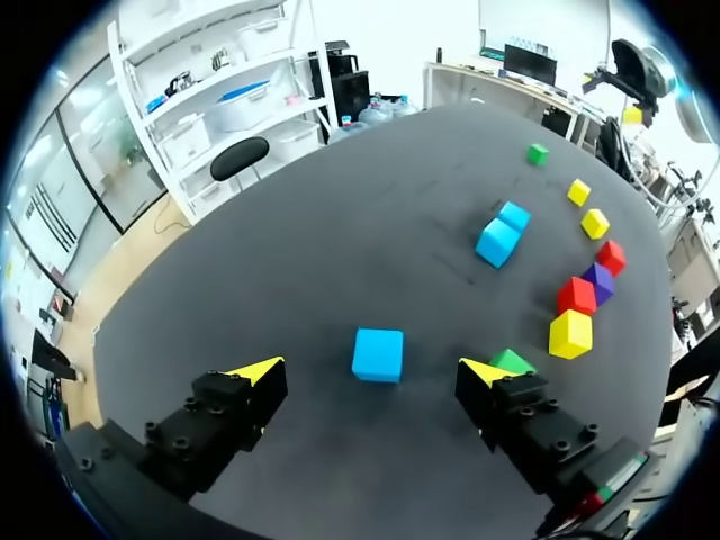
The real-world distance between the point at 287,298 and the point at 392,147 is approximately 30 cm.
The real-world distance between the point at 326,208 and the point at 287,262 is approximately 8 cm.
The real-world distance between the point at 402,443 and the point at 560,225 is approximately 31 cm.
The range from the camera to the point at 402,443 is 13 cm.
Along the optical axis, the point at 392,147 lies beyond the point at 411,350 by 18 cm.
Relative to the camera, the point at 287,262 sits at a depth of 23 cm.
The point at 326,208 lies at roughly 27 cm from the camera.
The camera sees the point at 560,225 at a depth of 23 cm.
